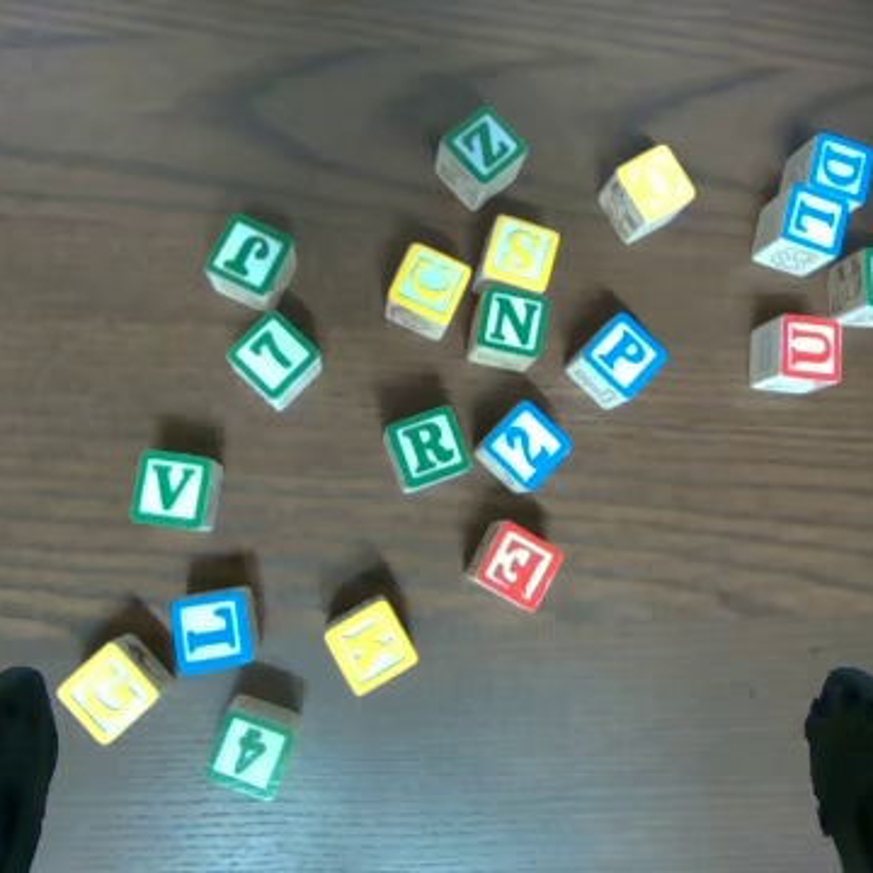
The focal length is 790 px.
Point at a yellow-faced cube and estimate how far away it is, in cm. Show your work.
Pixel: (428, 289)
Edges: (410, 327), (443, 254)
Size in pixels = sqrt((443 - 410)**2 + (327 - 254)**2) = 80 px
Real size ~ 3.6 cm
Depth = focal length * real size / size in pixels = 790 * 3.6 / 80 = 35.5 cm
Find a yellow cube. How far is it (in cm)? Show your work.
Pixel: (367, 641)
Edges: (352, 612), (389, 681)
Size in pixels = sqrt((389 - 352)**2 + (681 - 612)**2) = 78 px
Real size ~ 3.2 cm
Depth = focal length * real size / size in pixels = 790 * 3.2 / 78 = 32.4 cm
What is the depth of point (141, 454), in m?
0.360
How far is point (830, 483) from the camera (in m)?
0.391
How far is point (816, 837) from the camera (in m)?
0.368
